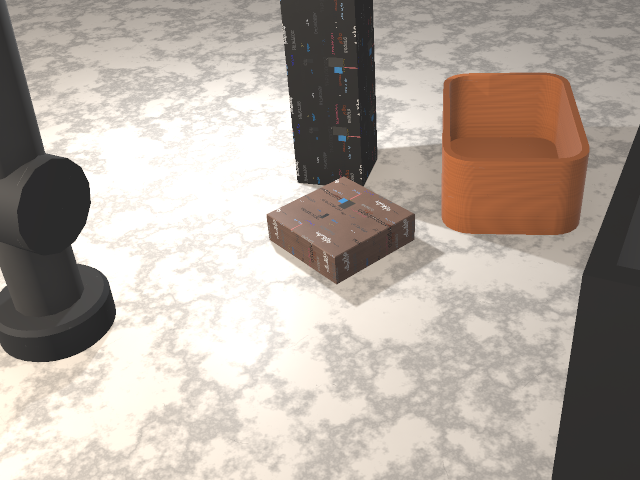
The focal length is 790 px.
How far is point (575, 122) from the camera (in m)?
0.780
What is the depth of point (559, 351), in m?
0.633
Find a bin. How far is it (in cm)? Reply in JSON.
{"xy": [512, 131], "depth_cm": 92.2}
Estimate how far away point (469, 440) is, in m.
0.565
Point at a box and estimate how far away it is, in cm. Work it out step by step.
Location: (341, 228)
Edges: (292, 254), (387, 200)
Size in the image = √((387 − 292)² + (254 − 200)²) = 109 px
Real size ≈ 10.8 cm
Depth = focal length × real size ÷ size in the image = 790 × 10.8 ÷ 109 = 78.3 cm
